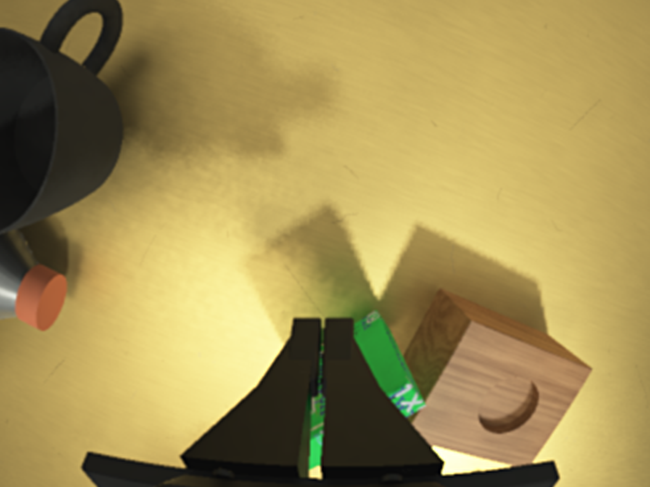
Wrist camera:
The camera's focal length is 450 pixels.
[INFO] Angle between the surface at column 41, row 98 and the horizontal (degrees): 0
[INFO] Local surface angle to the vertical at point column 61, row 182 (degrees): 2
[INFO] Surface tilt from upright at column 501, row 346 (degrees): 90
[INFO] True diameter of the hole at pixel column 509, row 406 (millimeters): 32
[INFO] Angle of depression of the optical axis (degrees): 78
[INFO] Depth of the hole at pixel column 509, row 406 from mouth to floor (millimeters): 7
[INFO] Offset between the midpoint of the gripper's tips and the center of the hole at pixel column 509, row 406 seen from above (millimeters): 105
